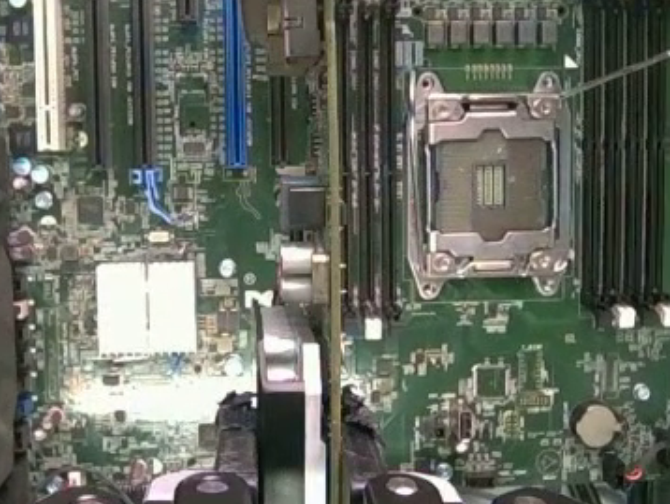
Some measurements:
Q: depth of the spot at (524, 340)
A: 36.5 centimetres
Q: How far is the spot at (629, 454) from where the picture was taken?
A: 37.9 centimetres
Q: What's the camera's distance to the spot at (268, 103)?
A: 33.8 centimetres
